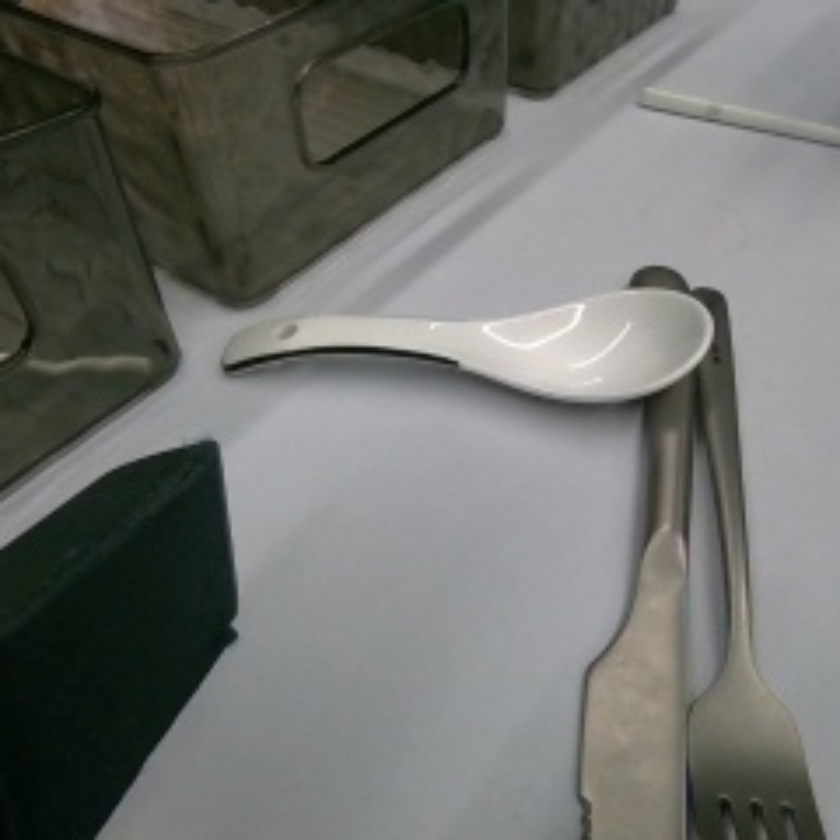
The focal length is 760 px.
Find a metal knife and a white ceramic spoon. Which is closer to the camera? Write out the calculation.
Metal knife: pixel (645, 663), depth ~ 16.1 cm
White ceramic spoon: pixel (526, 341), depth ~ 21.8 cm
Compare the depths: 16.1 < 21.8
Closer: metal knife
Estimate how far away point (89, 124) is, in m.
0.161
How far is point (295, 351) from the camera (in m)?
0.209
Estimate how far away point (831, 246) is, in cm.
27.1
